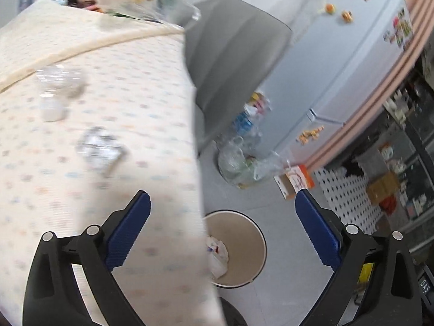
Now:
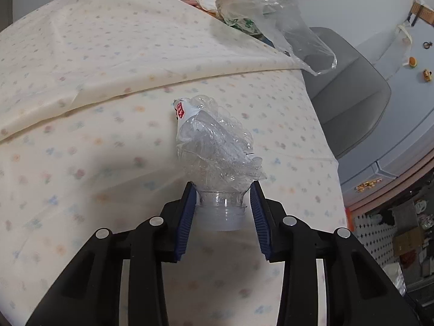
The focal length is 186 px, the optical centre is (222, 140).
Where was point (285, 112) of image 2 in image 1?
[137, 60]
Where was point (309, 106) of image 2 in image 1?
[174, 54]
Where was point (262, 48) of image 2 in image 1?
[141, 24]
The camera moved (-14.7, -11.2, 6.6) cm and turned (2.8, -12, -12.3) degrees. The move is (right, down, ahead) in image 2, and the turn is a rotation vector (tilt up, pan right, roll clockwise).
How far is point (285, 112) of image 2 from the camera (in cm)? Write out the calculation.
Match in image 1: (137, 60)
Lens distortion: too large to triangulate
Depth by eye ≈ 25.1 cm
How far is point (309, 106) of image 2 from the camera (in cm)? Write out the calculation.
Match in image 1: (174, 54)
Lens distortion: too large to triangulate
Depth by eye ≈ 31.0 cm
